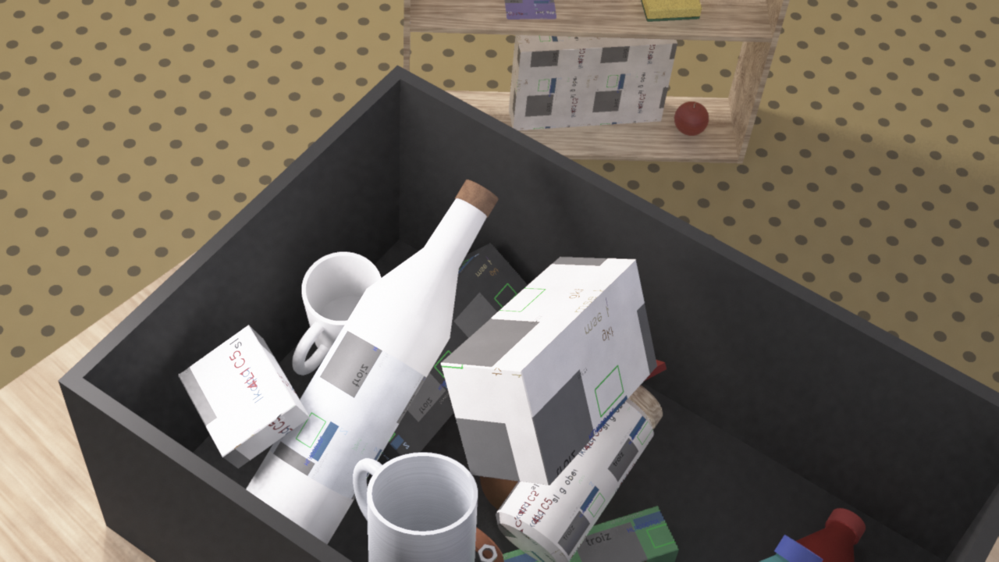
The vector from the nut at (488, 549) to the spot at (852, 363) has a length of 32 cm.
From where the picture was taken, the jar at (580, 486) is about 110 cm away.
The direct distance between the box at (243, 396) and the jar at (580, 486) works out to 26 cm.
The scene depth at the bottle at (371, 375) is 111 cm.
